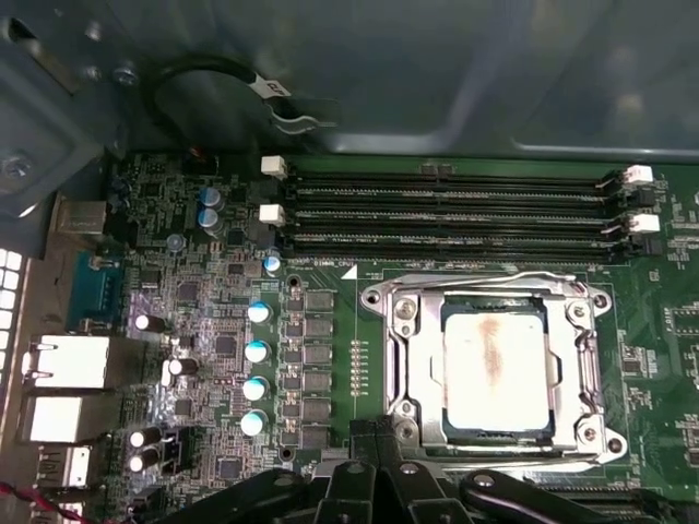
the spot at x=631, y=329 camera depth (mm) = 176
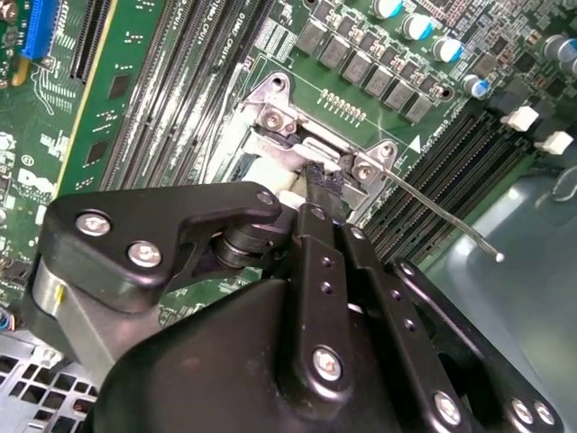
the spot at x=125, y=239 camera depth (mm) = 71
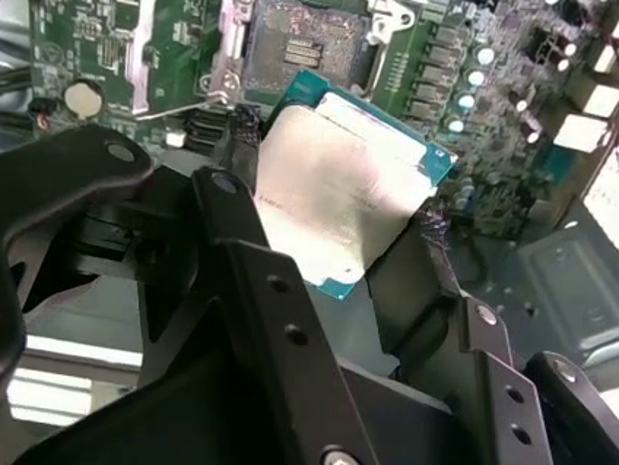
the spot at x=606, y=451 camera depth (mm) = 97
